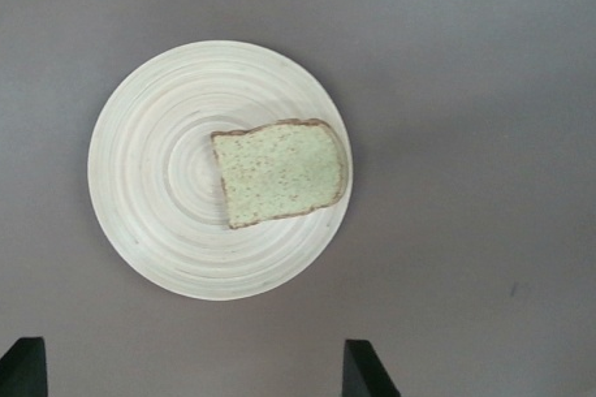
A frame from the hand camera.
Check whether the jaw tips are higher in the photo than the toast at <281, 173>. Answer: no
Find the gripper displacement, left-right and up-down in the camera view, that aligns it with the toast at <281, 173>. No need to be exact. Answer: right by 7 centimetres / up by 3 centimetres
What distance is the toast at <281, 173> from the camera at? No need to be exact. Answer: approximately 58 centimetres
